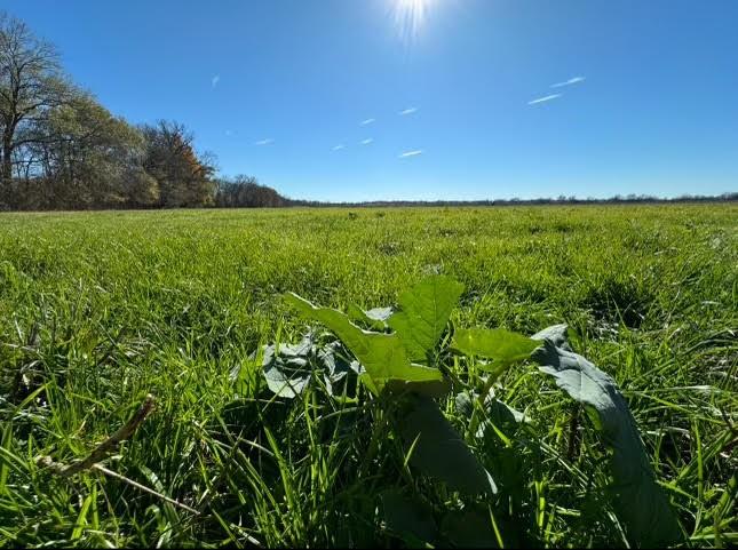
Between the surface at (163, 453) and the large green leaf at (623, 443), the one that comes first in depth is the large green leaf at (623, 443).
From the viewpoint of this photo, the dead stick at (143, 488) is 260 millimeters away.
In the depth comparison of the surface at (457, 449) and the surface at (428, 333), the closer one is the surface at (457, 449).
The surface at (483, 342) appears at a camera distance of 270 millimeters.
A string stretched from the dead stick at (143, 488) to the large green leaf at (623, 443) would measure 285 millimeters.
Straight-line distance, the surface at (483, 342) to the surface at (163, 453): 251 millimeters.
